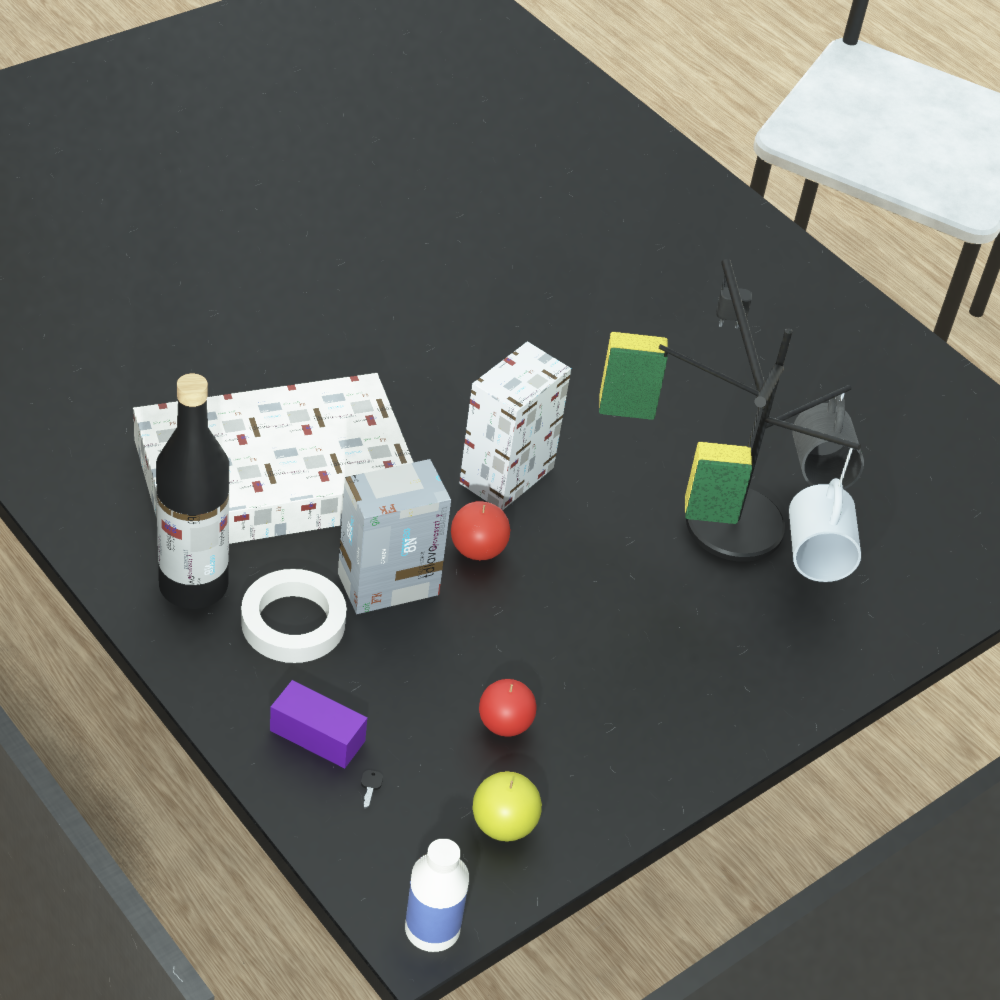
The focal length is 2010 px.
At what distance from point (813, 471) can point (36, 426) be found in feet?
3.004

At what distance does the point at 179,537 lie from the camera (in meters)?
2.109

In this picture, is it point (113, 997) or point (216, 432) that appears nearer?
point (113, 997)

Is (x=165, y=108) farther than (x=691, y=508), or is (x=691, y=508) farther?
(x=165, y=108)

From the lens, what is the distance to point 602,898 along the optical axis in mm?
2868

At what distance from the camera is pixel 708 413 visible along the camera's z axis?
2.494 metres

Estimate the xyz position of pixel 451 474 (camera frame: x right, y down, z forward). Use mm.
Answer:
(-57, -30, 2374)

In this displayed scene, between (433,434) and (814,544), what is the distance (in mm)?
474

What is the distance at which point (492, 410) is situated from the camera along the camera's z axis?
2251 mm

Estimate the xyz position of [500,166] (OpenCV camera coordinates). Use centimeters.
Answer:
(0.1, -46.5, 280.0)

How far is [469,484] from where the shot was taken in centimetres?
235.2

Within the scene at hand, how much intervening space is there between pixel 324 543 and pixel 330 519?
2.9 cm

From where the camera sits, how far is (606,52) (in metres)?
4.360

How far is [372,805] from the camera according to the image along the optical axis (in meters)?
2.037

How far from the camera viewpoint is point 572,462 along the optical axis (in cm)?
240.9

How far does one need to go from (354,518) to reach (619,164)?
915mm

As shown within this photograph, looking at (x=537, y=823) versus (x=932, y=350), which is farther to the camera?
(x=932, y=350)
